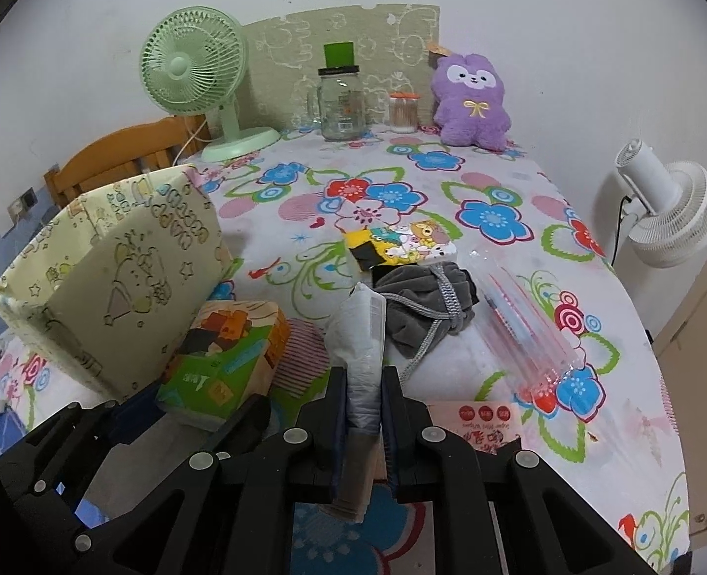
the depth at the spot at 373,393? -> approximately 108mm
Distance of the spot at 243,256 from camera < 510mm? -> yes
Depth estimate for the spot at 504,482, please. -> approximately 59mm
